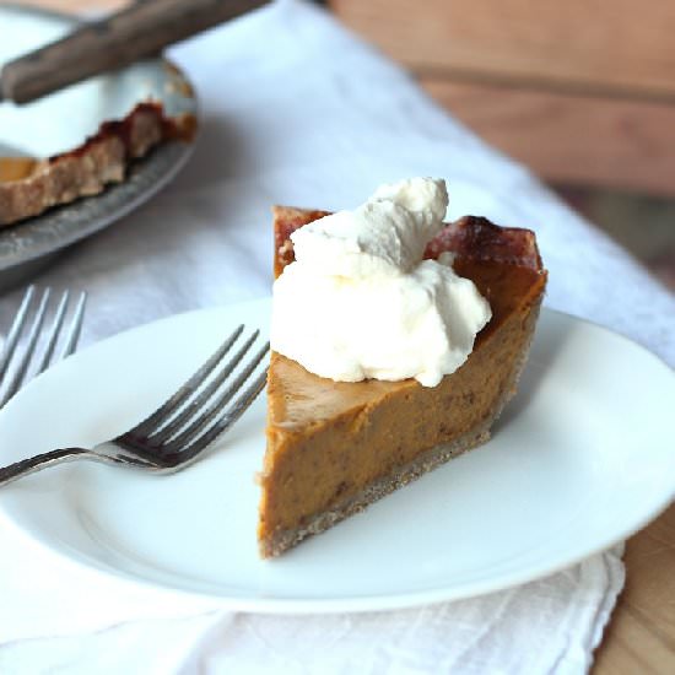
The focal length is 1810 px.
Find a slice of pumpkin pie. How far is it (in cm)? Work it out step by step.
Position in the image: (387, 349)
Opposite edges: (269, 555), (460, 220)
Apparent size = sqrt((460 - 269)^2 + (555 - 220)^2) = 386 px
Physical size: about 10.7 cm
Depth = focal length * physical size / apparent size = 1810 * 10.7 / 386 = 50.2 cm
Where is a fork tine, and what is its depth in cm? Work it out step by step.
Position in the image: (185, 389)
Opposite edges: (139, 435), (243, 327)
Apparent size = sqrt((243 - 139)^2 + (435 - 327)^2) = 150 px
Physical size: about 4.4 cm
Depth = focal length * physical size / apparent size = 1810 * 4.4 / 150 = 53.1 cm
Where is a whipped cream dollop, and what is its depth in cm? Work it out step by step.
Position in the image: (378, 293)
Opposite edges: (275, 350), (449, 257)
Apparent size = sqrt((449 - 275)^2 + (350 - 257)^2) = 197 px
Physical size: about 5.5 cm
Depth = focal length * physical size / apparent size = 1810 * 5.5 / 197 = 50.5 cm
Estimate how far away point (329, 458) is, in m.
0.495
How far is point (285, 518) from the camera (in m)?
0.479
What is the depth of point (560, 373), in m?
0.543
